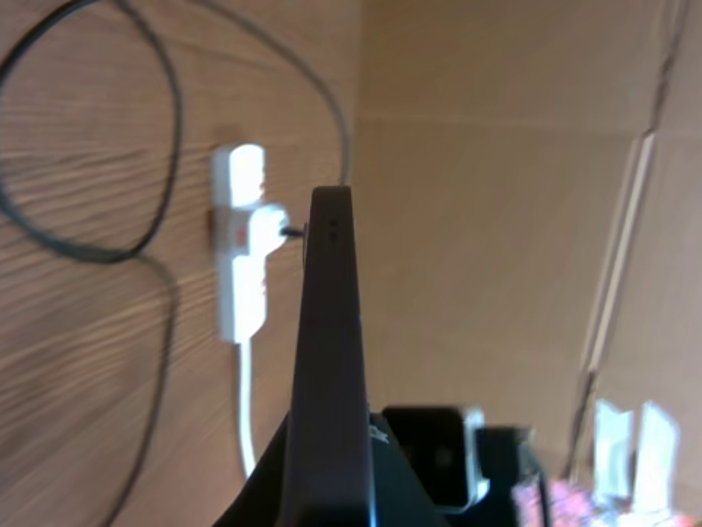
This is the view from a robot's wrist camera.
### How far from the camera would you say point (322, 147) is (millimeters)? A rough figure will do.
701

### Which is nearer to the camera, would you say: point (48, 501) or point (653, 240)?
point (48, 501)

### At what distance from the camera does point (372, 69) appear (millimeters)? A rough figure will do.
789

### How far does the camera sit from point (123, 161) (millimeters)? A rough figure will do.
355

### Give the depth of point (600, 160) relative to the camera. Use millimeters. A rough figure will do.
705

